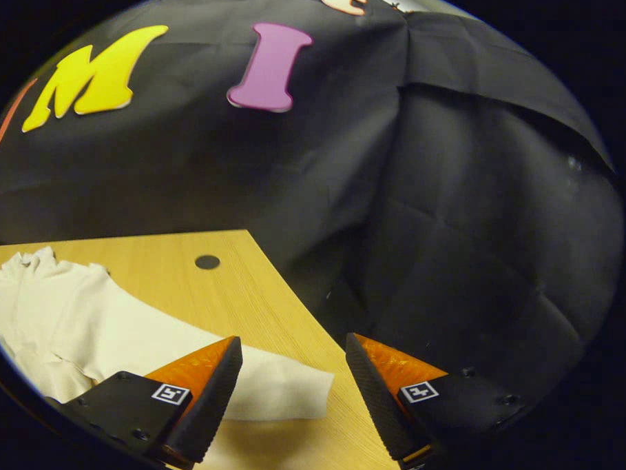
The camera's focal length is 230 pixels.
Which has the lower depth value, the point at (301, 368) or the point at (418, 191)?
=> The point at (301, 368)
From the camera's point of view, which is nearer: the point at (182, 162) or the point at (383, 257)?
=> The point at (182, 162)
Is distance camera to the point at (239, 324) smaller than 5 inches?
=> No
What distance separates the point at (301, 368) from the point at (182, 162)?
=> 20.5 inches
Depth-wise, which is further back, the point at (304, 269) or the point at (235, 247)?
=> The point at (304, 269)
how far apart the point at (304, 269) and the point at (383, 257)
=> 10.7 inches
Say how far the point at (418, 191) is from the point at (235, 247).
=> 20.0 inches
